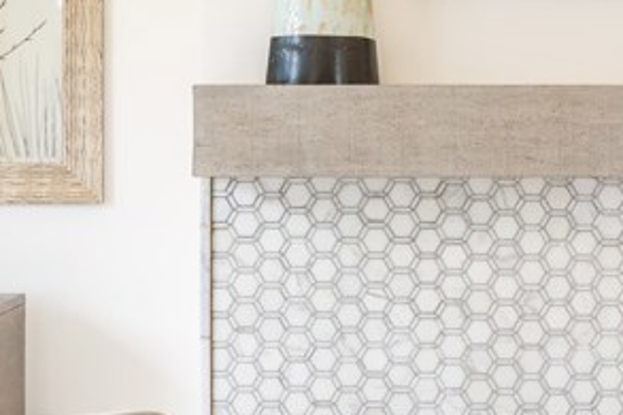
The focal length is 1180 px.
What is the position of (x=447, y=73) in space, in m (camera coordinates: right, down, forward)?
(0.28, -0.27, 2.42)

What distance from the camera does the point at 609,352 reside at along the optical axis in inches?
92.6

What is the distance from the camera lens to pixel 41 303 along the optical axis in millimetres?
2511

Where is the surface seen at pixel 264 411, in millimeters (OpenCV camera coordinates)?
(-93, 405, 2343)

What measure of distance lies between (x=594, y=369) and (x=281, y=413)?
62 centimetres

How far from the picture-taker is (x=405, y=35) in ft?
7.93

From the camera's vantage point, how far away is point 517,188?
236 cm

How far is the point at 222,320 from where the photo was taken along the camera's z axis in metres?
2.34

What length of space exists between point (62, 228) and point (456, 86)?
0.90 metres

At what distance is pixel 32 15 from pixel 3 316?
65 cm

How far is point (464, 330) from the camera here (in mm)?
2351

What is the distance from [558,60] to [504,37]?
0.12 metres

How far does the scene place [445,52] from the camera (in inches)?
95.2

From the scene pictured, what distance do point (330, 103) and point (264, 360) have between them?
0.54 m

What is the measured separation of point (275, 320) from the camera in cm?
235

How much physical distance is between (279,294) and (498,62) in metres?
0.65

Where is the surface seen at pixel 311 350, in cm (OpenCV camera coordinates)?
(0, 28, 235)

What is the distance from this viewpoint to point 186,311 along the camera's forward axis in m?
2.51
